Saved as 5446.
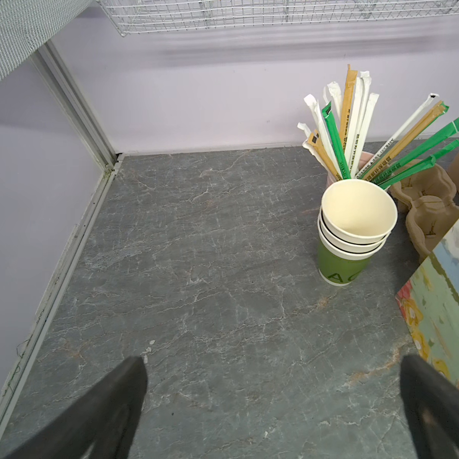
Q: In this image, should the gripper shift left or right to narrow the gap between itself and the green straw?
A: right
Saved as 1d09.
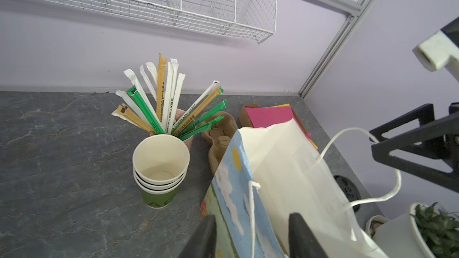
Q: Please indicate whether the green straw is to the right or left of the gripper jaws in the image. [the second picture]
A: left
